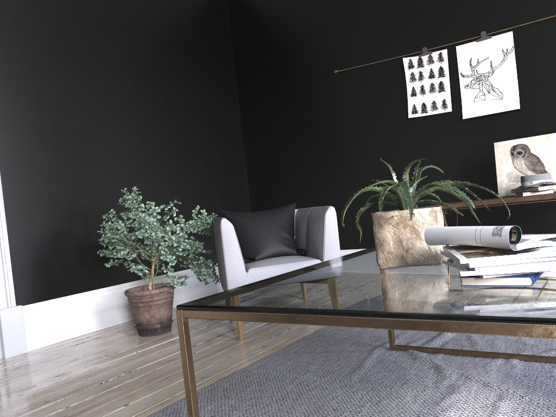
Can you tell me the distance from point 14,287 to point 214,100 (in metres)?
2.87

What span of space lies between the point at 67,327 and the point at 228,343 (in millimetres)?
1463

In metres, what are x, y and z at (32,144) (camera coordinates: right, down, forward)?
(-1.86, -0.56, 3.64)

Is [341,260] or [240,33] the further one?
[240,33]

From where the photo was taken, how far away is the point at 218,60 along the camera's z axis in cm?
546

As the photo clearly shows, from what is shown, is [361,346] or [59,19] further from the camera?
[59,19]

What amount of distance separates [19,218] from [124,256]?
82 cm

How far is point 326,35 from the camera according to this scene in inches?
195

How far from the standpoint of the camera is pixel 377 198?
4770 mm

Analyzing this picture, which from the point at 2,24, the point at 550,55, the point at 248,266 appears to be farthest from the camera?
the point at 550,55

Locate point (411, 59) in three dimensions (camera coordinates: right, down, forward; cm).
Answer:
(124, -146, 446)

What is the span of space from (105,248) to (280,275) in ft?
8.99

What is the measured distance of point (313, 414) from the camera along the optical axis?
1.86 metres

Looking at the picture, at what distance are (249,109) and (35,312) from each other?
126 inches

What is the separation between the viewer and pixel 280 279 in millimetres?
1658

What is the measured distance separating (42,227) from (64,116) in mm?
920

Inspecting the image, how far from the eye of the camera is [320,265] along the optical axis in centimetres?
193

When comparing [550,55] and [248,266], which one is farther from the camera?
[550,55]

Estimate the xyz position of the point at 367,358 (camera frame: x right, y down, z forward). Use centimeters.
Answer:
(45, 71, 244)

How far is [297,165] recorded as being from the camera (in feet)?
17.4

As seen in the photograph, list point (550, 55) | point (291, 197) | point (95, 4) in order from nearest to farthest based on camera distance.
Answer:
1. point (550, 55)
2. point (95, 4)
3. point (291, 197)

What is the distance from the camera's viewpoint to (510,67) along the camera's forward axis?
13.1ft

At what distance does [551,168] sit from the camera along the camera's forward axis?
3.61 m
